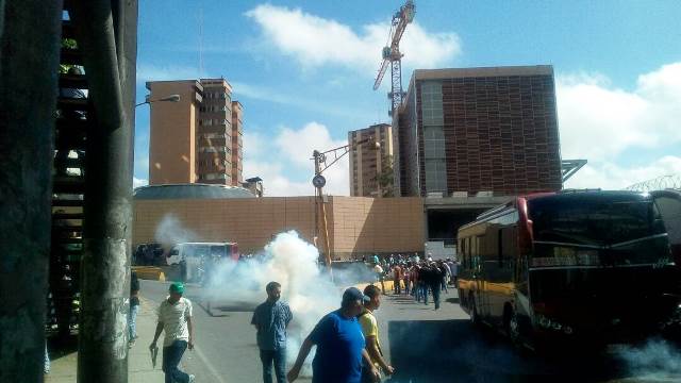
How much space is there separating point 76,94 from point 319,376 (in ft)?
18.1

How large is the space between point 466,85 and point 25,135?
6076 centimetres

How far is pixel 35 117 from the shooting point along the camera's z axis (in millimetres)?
2223

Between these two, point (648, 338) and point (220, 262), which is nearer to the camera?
point (648, 338)

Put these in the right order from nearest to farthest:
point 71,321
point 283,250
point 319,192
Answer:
1. point 71,321
2. point 283,250
3. point 319,192

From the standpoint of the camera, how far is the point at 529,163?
6059cm

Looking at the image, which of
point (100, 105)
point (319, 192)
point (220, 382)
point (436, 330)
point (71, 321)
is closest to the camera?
point (100, 105)

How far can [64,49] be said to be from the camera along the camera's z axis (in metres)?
6.71

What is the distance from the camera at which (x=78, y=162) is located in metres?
8.15

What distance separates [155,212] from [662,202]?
153ft

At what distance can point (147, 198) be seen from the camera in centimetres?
5650

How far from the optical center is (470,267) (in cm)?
1588

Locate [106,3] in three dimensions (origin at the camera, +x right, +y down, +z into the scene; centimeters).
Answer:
(-145, -117, 362)

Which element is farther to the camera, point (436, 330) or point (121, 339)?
point (436, 330)

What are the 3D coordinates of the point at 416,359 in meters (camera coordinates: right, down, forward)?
(1.41, 3.11, 10.82)

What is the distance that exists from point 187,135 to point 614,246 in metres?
74.3

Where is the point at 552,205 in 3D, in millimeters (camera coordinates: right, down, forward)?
(3714, 251, 10211)

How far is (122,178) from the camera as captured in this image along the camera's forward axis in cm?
492

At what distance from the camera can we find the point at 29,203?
2178mm

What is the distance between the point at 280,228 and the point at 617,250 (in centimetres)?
4584

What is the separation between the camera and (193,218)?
5438 centimetres

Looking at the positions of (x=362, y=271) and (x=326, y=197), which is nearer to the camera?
(x=362, y=271)

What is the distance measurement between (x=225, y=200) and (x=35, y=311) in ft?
175
